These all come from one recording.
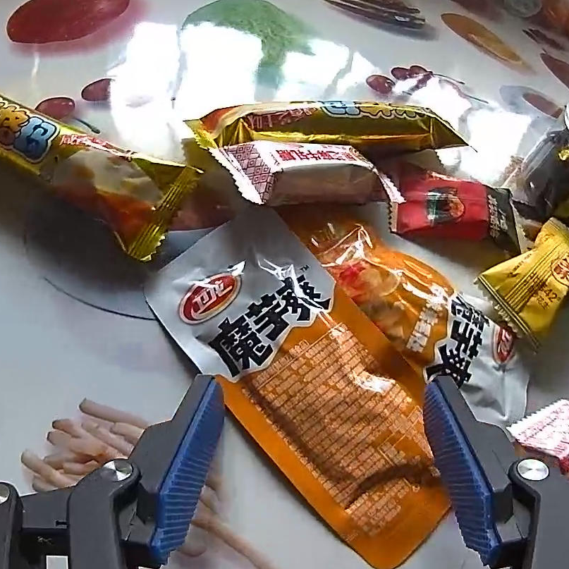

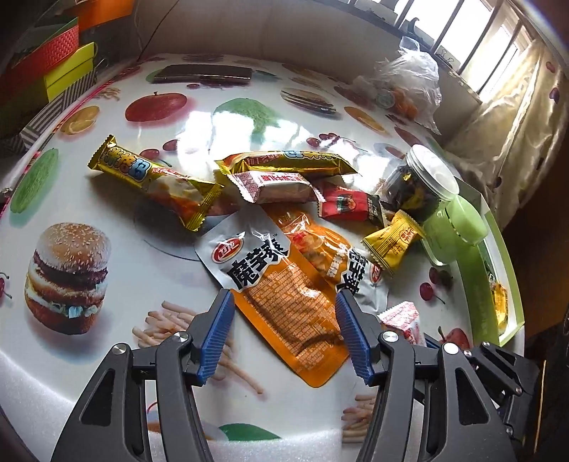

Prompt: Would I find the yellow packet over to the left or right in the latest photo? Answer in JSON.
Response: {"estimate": "left"}

